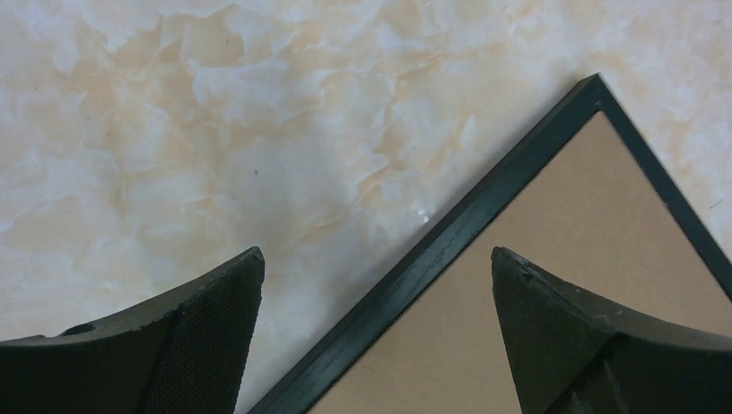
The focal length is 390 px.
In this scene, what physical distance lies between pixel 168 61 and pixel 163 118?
2.7 cm

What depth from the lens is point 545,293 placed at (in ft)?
0.329

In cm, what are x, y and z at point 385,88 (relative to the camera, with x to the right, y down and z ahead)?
(1.0, -6.2, 20.2)

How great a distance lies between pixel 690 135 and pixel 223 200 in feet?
0.965

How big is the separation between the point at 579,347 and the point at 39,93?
0.220 meters

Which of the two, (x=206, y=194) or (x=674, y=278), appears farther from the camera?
(x=674, y=278)

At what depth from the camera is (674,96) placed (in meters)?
0.247

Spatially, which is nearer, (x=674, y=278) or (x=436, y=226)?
(x=436, y=226)

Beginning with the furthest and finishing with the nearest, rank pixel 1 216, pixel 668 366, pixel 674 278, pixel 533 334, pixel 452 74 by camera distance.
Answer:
pixel 674 278
pixel 452 74
pixel 1 216
pixel 533 334
pixel 668 366

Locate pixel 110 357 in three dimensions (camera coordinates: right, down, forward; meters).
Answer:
(-0.042, 0.025, 0.064)

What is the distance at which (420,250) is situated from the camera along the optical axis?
0.646 ft

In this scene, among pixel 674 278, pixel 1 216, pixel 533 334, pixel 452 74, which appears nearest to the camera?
pixel 533 334

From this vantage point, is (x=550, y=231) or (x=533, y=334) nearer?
(x=533, y=334)

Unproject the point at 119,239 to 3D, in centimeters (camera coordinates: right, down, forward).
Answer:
(-11.0, 1.5, 17.4)

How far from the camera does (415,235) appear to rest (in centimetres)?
20.5

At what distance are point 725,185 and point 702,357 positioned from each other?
289 mm

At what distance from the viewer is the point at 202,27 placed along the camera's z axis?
0.183 metres

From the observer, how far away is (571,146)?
213 mm

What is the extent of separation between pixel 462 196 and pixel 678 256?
151mm

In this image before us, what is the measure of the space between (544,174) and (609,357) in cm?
15.5

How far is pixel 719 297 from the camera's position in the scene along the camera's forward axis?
24.3cm

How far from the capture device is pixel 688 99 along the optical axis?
0.249 m

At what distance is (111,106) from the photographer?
0.571 feet
